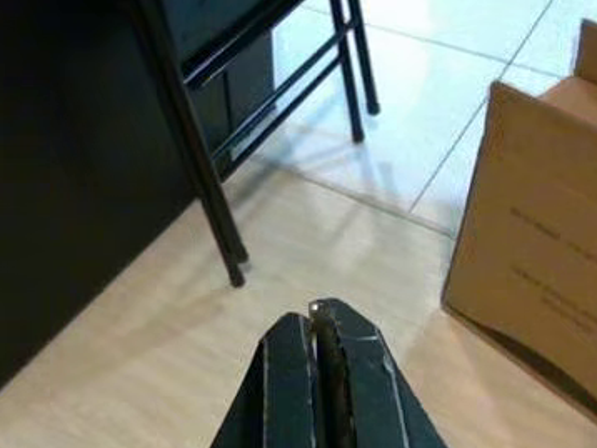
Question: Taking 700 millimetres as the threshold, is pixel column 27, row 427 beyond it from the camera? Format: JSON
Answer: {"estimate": true}

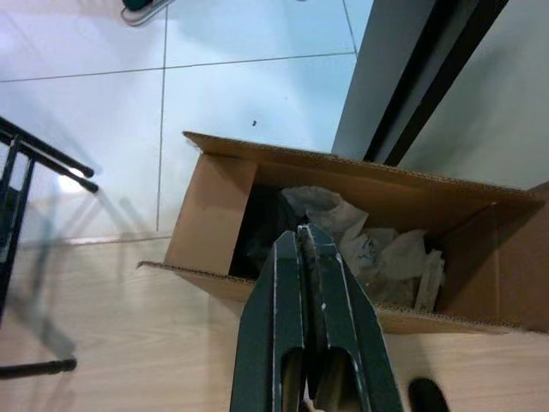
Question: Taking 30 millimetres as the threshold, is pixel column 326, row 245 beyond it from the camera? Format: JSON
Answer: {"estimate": true}

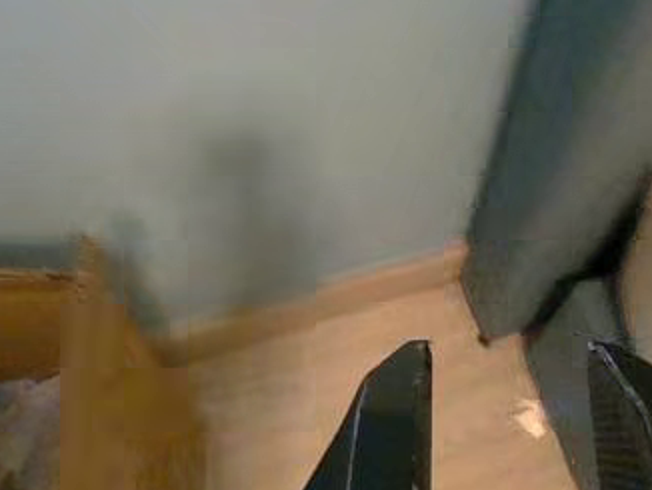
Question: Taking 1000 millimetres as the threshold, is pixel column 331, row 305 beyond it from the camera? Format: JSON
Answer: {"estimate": false}

